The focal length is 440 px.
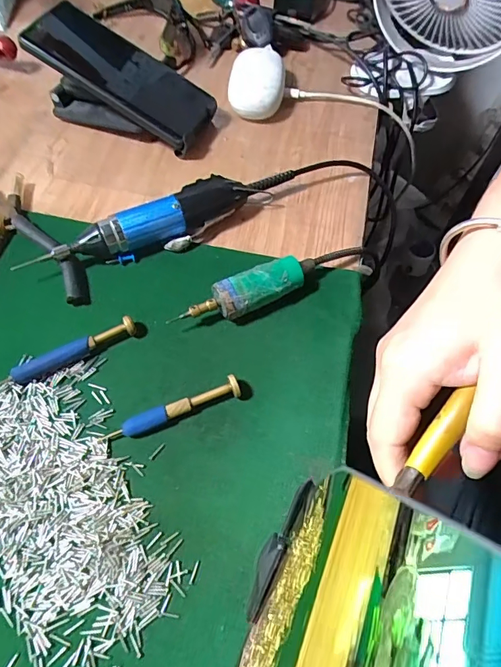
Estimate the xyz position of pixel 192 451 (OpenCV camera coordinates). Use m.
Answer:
(-0.037, 0.076, 0.283)

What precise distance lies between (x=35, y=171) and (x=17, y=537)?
1.051 ft

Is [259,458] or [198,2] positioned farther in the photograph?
[198,2]

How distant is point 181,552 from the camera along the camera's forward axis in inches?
9.95

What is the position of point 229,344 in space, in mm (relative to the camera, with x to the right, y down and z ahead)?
(-15, 8, 322)

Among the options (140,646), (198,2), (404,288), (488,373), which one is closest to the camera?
(488,373)

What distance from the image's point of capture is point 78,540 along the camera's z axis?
25.3cm

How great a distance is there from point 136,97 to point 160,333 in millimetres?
233

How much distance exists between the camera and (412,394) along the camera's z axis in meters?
0.187

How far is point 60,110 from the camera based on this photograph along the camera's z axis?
445 mm

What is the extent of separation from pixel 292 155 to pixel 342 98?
103 millimetres

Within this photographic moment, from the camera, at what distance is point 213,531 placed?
0.259m

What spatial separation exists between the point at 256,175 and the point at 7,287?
241mm

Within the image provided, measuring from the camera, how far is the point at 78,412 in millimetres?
294

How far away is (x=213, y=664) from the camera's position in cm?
22.6

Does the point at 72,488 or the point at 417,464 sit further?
the point at 72,488

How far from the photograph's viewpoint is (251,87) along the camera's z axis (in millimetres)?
437

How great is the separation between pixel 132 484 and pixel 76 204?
257mm

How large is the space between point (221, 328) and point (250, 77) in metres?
0.276

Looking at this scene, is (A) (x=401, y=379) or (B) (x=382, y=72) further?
(B) (x=382, y=72)

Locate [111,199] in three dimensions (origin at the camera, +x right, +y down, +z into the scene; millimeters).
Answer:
(-125, -121, 400)

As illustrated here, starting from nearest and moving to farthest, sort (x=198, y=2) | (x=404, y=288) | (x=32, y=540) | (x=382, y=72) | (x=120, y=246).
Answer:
(x=32, y=540), (x=120, y=246), (x=382, y=72), (x=198, y=2), (x=404, y=288)

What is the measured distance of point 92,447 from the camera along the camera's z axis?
0.924ft
